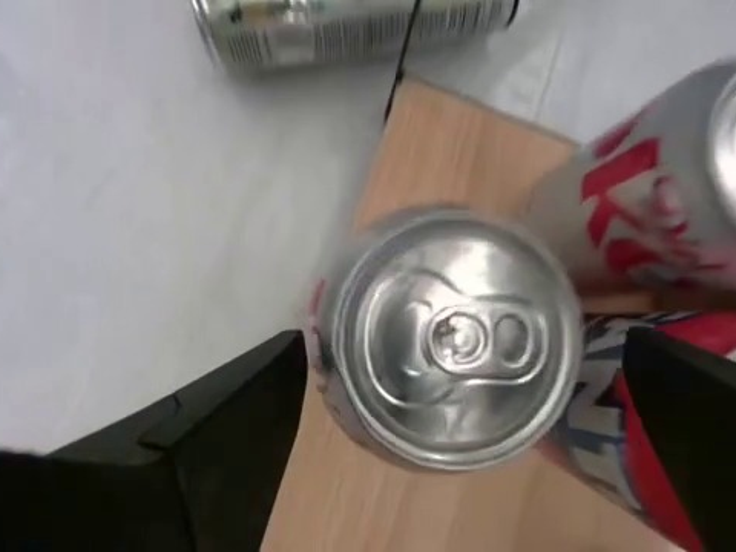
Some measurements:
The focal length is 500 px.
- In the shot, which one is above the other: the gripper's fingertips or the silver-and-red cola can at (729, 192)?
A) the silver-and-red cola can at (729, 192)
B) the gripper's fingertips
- A) the silver-and-red cola can at (729, 192)
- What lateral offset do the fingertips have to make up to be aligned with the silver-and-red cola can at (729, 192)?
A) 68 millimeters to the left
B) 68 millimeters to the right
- B) 68 millimeters to the right
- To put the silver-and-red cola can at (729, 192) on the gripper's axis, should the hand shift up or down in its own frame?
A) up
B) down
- A) up
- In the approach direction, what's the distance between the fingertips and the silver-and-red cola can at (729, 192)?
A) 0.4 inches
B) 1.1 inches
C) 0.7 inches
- B) 1.1 inches
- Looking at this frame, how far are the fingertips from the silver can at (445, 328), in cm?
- 1.1 centimeters
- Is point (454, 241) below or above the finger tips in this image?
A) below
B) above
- B) above
